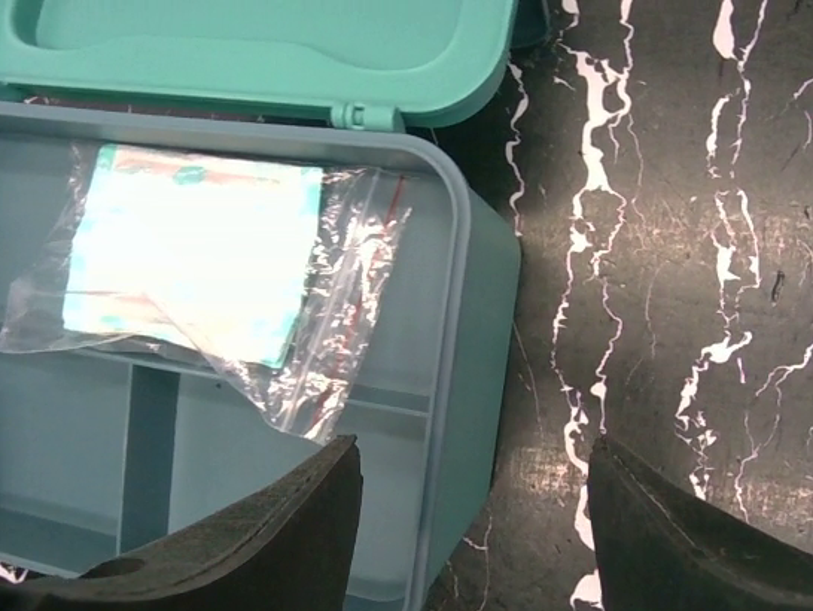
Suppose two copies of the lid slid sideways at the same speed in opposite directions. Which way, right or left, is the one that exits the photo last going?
Right.

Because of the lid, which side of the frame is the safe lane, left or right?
Right.

